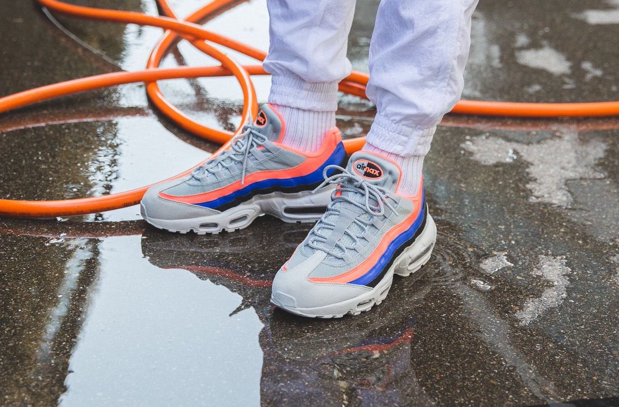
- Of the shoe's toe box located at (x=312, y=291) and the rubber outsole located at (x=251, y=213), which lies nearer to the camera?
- the shoe's toe box
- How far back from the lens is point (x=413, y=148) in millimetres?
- about 1150 millimetres
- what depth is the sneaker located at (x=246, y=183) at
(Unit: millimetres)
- about 1293 millimetres
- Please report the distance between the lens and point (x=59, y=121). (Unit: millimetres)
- about 1611 millimetres
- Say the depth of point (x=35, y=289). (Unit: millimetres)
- about 1162 millimetres
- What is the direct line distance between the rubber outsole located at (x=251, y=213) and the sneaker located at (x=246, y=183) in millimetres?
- about 50 millimetres
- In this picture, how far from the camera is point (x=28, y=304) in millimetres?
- about 1135 millimetres
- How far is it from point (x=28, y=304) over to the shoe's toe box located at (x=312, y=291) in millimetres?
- about 344 millimetres
